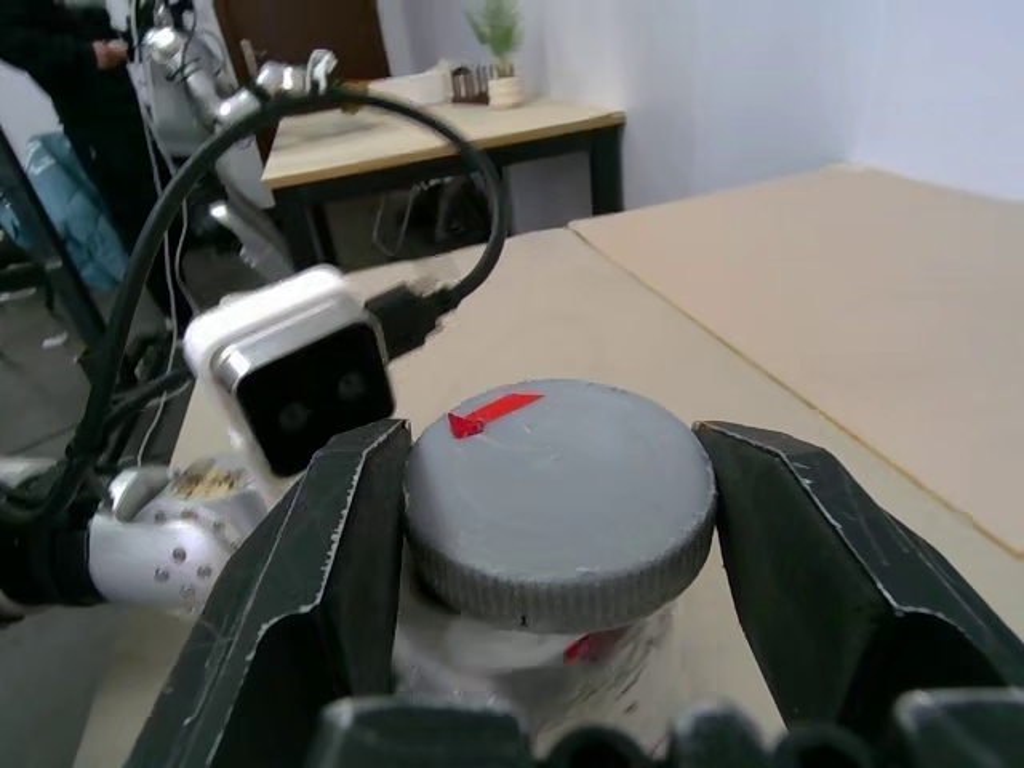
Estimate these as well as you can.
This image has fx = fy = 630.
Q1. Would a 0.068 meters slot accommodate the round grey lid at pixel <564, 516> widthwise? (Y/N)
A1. Y

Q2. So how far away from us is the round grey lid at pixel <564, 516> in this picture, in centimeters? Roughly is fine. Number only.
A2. 8

